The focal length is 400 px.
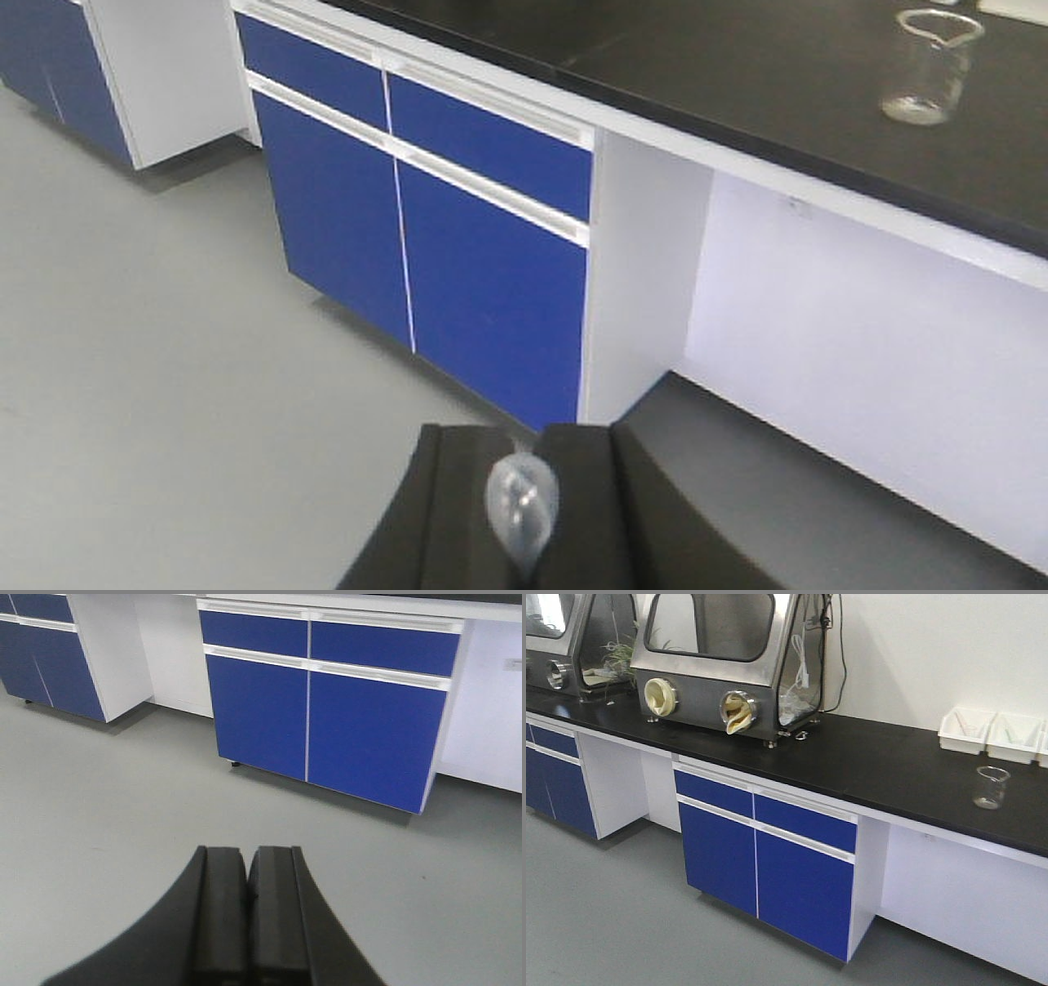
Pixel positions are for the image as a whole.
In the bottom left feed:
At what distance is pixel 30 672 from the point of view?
1979 millimetres

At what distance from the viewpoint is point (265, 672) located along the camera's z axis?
1250 millimetres

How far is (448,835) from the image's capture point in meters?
1.314

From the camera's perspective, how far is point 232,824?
141.6 centimetres

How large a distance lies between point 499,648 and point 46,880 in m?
1.508

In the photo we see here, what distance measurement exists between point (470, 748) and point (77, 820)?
55.08 inches

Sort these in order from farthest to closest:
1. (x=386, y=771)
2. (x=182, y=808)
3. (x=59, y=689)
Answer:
(x=59, y=689) → (x=182, y=808) → (x=386, y=771)

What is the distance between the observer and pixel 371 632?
1.024 meters

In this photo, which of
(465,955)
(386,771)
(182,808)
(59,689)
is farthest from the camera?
(59,689)

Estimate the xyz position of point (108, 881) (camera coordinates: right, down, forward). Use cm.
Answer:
(-43.9, 33.7, 124.6)

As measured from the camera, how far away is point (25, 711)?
2265mm

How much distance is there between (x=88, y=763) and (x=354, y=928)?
130.6 centimetres

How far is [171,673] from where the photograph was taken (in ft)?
6.400

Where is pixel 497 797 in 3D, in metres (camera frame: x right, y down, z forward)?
(0.876, 0.091, 1.445)

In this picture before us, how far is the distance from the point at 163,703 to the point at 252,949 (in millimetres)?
2098

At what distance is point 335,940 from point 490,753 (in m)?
1.465

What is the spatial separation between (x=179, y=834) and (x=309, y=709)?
0.613 meters

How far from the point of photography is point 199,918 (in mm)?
87

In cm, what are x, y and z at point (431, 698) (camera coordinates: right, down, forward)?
(46.1, -18.9, 103.8)

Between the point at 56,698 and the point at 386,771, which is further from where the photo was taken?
the point at 56,698

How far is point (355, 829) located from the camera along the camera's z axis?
136.4cm

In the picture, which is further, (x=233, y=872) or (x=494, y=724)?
(x=494, y=724)

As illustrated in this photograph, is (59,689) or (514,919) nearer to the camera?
(514,919)
